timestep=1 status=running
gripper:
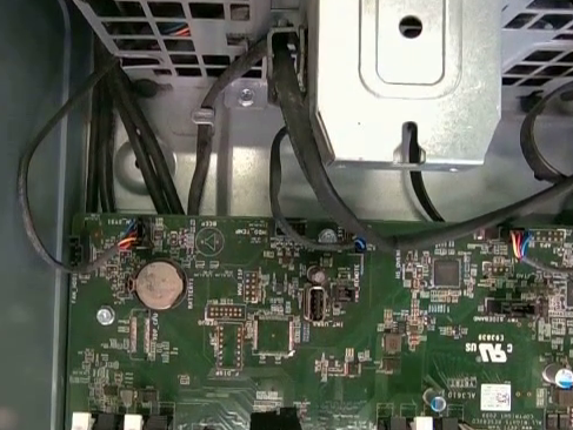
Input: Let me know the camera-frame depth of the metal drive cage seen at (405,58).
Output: 126 mm.
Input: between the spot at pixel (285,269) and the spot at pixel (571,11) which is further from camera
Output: The spot at pixel (285,269).
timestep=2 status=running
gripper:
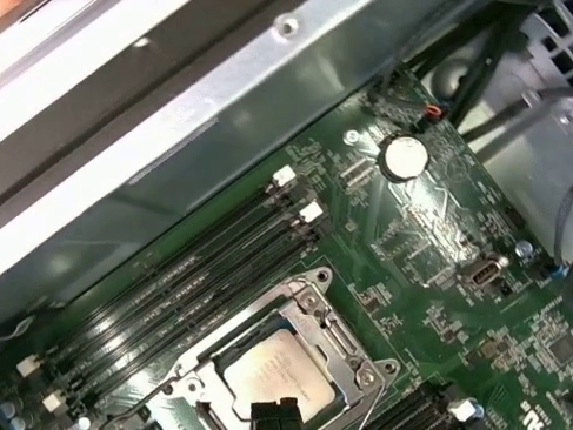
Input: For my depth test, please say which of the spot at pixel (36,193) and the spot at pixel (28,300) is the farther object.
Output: The spot at pixel (28,300).
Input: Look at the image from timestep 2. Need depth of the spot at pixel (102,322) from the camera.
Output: 219 mm.
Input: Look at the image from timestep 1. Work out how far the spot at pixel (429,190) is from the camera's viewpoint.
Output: 221 mm.
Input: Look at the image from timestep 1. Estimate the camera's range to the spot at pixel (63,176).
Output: 191 mm.
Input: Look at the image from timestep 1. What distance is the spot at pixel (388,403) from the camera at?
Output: 199 mm.
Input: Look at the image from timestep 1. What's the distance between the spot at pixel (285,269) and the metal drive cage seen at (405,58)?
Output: 103 mm.
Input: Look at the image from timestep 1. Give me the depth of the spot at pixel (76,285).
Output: 194 mm.
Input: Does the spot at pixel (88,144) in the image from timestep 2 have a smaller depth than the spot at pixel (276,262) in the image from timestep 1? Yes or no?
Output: Yes.
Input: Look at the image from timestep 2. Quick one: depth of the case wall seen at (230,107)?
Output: 83 mm.
